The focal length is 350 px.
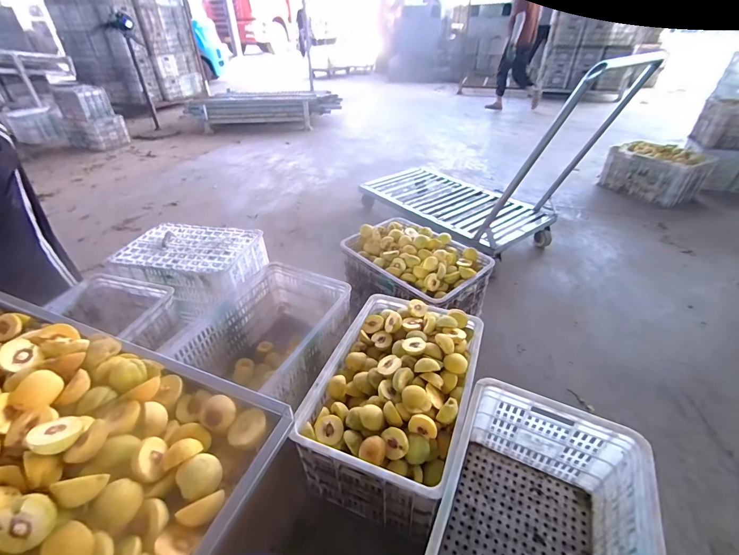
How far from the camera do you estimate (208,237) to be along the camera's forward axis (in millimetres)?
1399

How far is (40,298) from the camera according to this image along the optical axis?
1077 mm

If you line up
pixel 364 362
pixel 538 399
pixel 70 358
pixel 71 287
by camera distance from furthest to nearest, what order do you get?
pixel 71 287 > pixel 364 362 > pixel 538 399 > pixel 70 358

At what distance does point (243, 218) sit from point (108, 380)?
62.73 inches

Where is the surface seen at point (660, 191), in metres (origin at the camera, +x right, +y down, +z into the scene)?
(1.671, -0.492, 1.982)

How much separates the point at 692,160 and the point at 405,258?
1863 mm

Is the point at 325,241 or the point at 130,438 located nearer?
the point at 130,438

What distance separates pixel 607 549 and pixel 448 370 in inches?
18.23

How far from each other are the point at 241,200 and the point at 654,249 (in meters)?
2.347

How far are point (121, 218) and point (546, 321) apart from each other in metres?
2.372

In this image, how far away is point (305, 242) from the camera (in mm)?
1842

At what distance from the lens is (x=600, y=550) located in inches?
29.04

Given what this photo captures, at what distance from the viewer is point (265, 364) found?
1206 mm

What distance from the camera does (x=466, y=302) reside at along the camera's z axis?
1.223m

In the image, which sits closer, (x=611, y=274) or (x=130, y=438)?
(x=130, y=438)

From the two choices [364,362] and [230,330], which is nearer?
[364,362]

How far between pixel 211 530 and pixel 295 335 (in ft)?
2.835

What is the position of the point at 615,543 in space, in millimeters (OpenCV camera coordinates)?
(484, 523, 679)

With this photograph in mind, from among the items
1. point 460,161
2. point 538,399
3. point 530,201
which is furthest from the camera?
point 460,161

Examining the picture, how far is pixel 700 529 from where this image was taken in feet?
2.607

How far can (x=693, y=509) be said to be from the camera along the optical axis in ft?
2.719

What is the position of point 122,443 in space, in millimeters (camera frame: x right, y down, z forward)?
(-382, 256, 536)

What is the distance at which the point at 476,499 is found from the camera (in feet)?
2.815
